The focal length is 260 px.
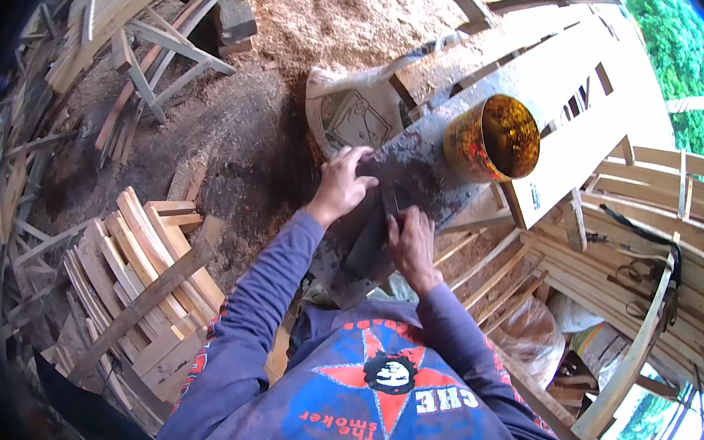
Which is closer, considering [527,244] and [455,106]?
[455,106]

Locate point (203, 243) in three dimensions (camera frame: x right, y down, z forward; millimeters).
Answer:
(-460, 69, 704)

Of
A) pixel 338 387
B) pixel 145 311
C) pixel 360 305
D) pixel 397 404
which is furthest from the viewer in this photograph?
pixel 145 311

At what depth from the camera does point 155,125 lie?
43.63 inches

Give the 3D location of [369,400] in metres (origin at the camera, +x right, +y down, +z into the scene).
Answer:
(0.018, 0.205, 0.241)

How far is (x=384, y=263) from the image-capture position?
517 mm

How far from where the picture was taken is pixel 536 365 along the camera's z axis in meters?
1.272

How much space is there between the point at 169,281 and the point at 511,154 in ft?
3.442

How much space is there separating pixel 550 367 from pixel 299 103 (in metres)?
2.460

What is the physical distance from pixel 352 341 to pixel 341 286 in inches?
6.77

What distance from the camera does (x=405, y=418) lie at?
208 millimetres

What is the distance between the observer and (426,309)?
40.0cm

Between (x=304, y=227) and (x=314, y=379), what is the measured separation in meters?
0.215

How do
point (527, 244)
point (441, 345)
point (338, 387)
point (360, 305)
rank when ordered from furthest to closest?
point (527, 244) > point (360, 305) > point (441, 345) > point (338, 387)

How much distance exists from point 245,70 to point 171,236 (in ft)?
3.242

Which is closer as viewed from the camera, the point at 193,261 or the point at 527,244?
the point at 193,261

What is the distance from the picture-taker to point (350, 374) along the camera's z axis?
28.4 cm

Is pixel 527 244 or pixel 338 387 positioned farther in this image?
pixel 527 244

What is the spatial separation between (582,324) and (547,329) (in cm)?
31.3

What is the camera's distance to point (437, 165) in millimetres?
529

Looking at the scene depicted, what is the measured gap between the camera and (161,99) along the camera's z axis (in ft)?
3.044

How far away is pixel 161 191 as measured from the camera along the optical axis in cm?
116.5

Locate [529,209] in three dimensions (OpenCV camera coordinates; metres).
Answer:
(0.497, -0.032, 0.598)
